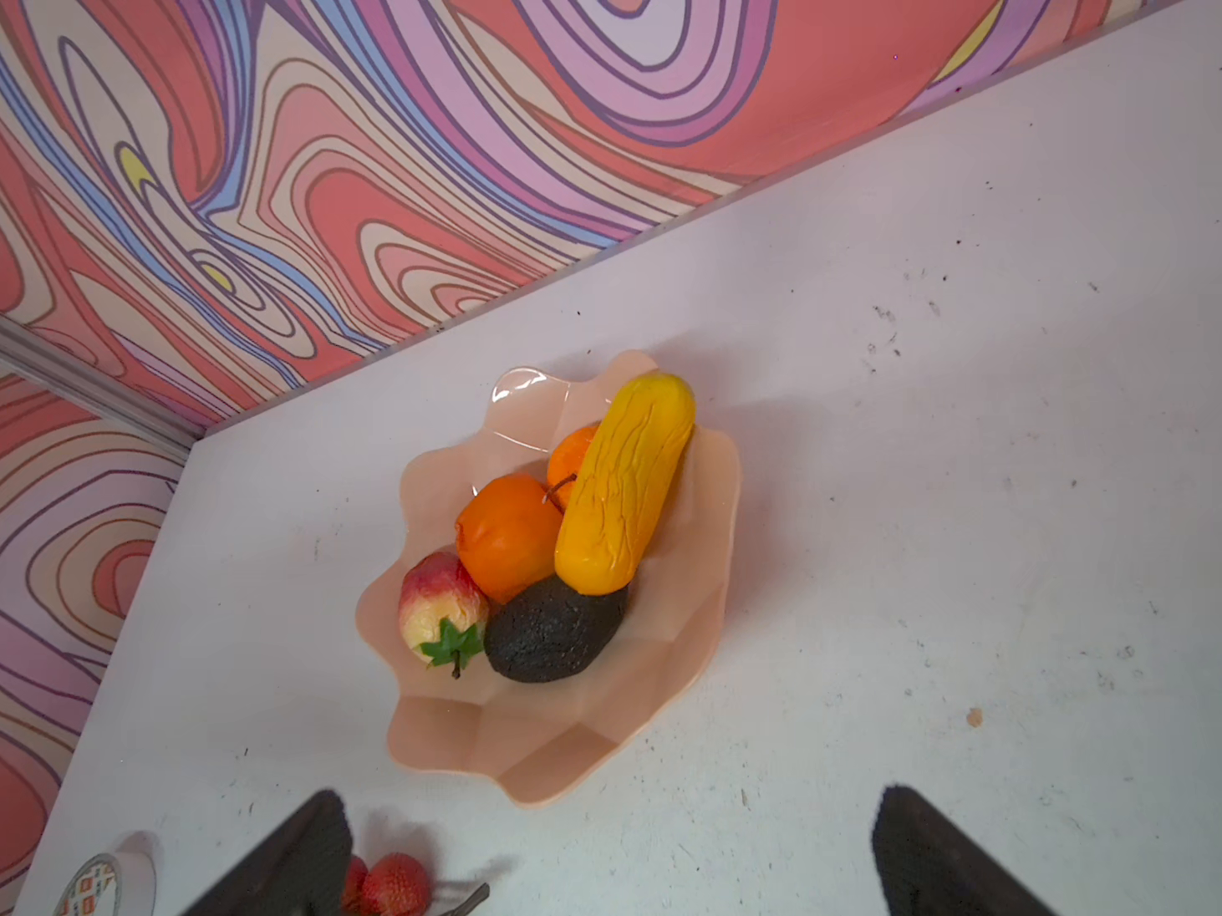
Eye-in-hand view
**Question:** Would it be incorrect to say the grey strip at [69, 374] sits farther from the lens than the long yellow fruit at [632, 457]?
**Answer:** no

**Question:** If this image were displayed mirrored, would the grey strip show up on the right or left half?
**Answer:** right

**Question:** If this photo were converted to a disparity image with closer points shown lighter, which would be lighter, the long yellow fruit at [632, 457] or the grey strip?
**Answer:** the long yellow fruit

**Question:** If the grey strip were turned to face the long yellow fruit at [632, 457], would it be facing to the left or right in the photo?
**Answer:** right

